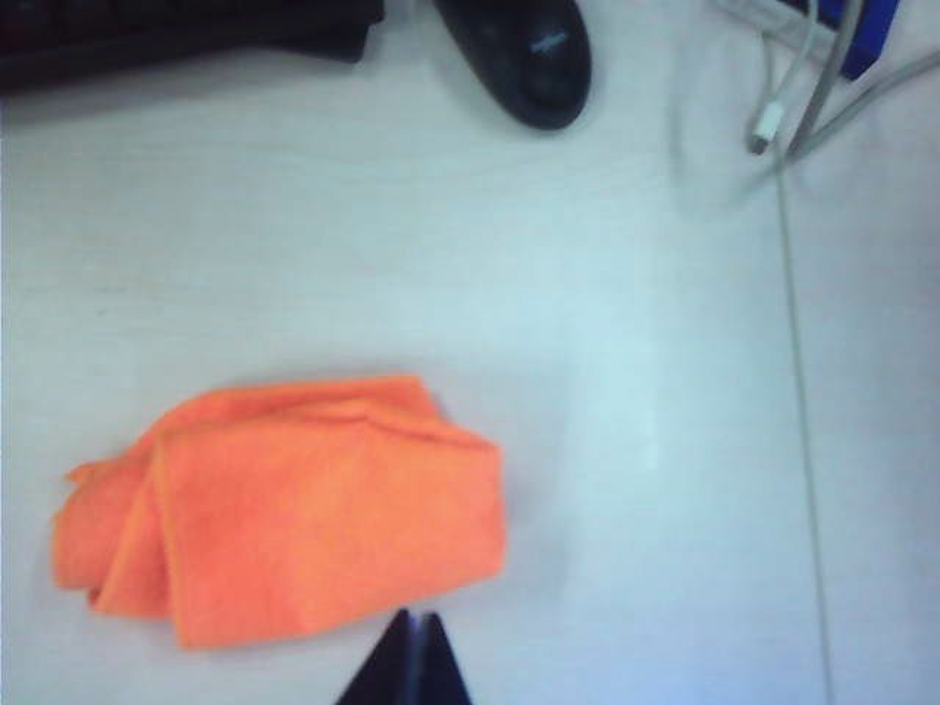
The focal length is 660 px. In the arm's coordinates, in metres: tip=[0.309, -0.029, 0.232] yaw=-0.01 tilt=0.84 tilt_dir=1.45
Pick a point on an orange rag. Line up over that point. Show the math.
Orange rag: pixel (282, 510)
Going straight down, the gripper lands at: (396, 593)
Gap right in the picture ≈ -0.044 m
Gap up in the picture ≈ 0.029 m
Picture right, in the arm's axes = (cos(yaw), sin(yaw)) = (cos(-0.01), sin(-0.01)) = (1.000, -0.010)
Picture up, in the arm's axes = (-sin(yaw), cos(yaw)) = (0.010, 1.000)
Move = gap right · picture right + gap up · picture up = -0.044 · (1.000, -0.010) + 0.029 · (0.010, 1.000) = (-0.044, 0.029) m
Target = tip + move = (0.309, -0.029) + (-0.044, 0.029) = (0.265, 0.000) m
Distance to move = √((-0.044)² + 0.029²) = 0.053 m
Lined up before the move (within 0.02 m)? 0.053 ≥ 0.02, so no
